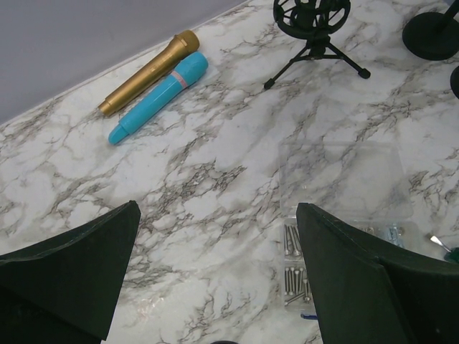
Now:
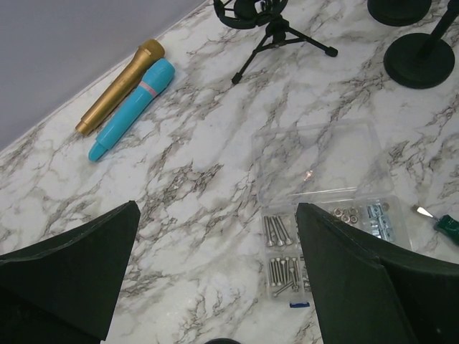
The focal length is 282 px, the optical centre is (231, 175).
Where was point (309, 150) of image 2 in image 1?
[333, 165]
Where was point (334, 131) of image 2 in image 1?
[359, 151]
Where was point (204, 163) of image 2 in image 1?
[227, 162]
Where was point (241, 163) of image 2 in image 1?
[264, 168]
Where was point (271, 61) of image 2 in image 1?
[304, 72]
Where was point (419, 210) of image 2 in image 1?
[432, 238]
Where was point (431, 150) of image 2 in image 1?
[448, 183]
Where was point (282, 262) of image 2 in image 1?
[296, 272]
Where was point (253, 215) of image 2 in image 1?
[271, 222]
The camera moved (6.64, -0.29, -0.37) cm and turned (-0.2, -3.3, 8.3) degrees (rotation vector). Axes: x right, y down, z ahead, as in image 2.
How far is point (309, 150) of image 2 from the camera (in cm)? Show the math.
In image 1: (333, 165)
Lens distortion: small
Corrected for the turn = (333, 165) rotated by (0.2, 3.3, -8.3) degrees = (349, 148)
Disparity in x = 349 - 309 = 40 px
Pixels from centre = 349 - 231 = 118 px
Depth = (focal length * move right - pixels from centre * move ahead) / disparity = (282 * 6.64 - 118 * (-0.37)) / 40 = (1872.48 - (-43.66)) / 40 = 1916.14 / 40 = 47.9 cm
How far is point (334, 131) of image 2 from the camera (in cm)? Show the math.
In image 1: (359, 151)
Lens distortion: small
Corrected for the turn = (359, 151) rotated by (0.2, 3.3, -8.3) degrees = (374, 129)
Disparity in x = 374 - 334 = 40 px
Pixels from centre = 374 - 231 = 143 px
Depth = (focal length * move right - pixels from centre * move ahead) / disparity = (282 * 6.64 - 143 * (-0.37)) / 40 = (1872.48 - (-52.91)) / 40 = 1925.39 / 40 = 48.1 cm
